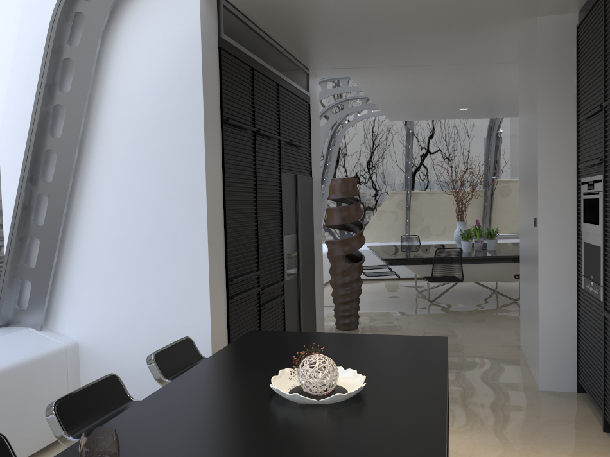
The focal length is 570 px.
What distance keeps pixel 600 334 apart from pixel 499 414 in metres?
0.88

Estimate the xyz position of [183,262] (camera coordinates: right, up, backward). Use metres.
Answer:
(-0.77, -0.22, -3.58)

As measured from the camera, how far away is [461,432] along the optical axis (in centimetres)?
371

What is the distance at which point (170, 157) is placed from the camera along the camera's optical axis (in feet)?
11.7

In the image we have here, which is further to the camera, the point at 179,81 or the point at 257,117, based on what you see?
the point at 257,117

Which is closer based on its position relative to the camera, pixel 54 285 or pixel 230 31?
pixel 54 285

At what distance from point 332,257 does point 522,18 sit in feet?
10.9

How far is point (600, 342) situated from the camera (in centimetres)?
376

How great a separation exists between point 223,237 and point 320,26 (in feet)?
6.26

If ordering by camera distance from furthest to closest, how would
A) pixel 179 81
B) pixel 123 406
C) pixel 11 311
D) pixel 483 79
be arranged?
pixel 483 79 > pixel 11 311 > pixel 179 81 > pixel 123 406

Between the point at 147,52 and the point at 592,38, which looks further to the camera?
the point at 592,38

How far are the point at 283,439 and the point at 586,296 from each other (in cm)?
330

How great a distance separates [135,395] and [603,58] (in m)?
3.68

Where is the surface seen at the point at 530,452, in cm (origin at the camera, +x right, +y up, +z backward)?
(134, -134, -339)

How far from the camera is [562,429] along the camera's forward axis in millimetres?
3731

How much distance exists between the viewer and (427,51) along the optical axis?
5.28 meters

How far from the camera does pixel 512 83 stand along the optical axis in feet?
22.5

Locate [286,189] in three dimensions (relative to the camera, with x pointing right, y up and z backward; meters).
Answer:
(-0.16, 0.34, -5.06)

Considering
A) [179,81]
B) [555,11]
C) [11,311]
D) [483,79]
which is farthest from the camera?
[483,79]

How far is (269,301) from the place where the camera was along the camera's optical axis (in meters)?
4.61

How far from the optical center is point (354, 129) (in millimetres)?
10859

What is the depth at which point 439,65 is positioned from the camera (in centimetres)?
586

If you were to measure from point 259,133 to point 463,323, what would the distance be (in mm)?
3989
